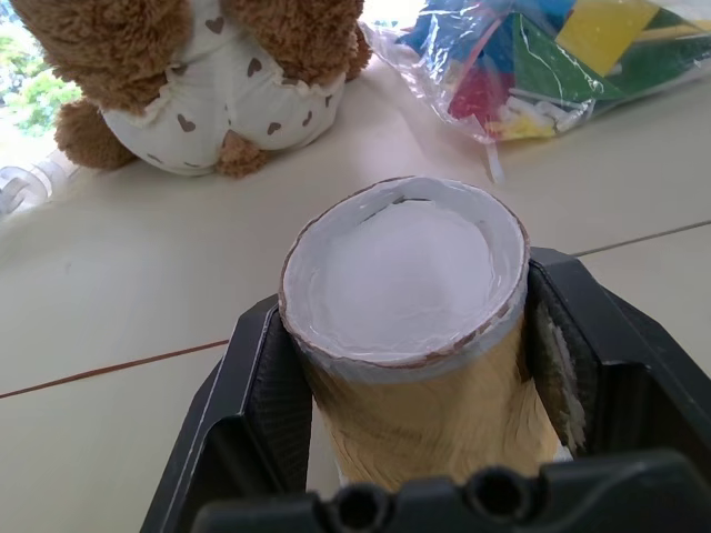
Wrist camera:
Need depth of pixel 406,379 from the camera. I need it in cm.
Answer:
About 6.8 cm
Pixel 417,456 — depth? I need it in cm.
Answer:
About 8.0 cm
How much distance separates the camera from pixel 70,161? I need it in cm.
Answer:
About 34.6 cm
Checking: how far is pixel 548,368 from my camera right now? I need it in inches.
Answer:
About 2.9 in
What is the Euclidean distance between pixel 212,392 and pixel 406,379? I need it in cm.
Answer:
About 2.9 cm
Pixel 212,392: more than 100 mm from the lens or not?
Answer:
No
